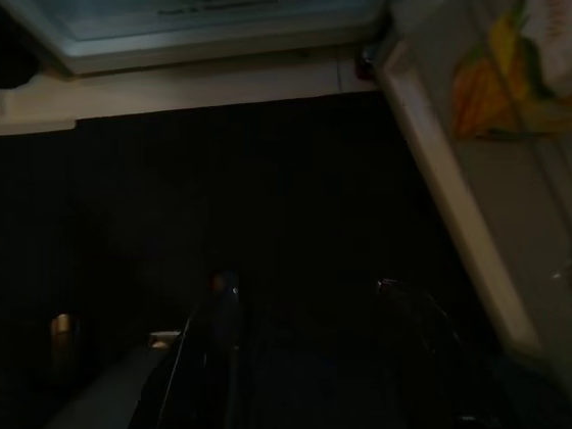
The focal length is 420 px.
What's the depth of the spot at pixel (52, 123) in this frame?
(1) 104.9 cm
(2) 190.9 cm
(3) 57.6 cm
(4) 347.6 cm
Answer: (3)
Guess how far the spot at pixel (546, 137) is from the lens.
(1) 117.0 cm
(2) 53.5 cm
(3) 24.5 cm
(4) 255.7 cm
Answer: (3)
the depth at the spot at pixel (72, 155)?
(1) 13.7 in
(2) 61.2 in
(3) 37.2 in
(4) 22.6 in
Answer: (4)
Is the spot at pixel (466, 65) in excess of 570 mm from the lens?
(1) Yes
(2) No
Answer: (2)
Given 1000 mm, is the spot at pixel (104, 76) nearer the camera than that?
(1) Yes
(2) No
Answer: (1)
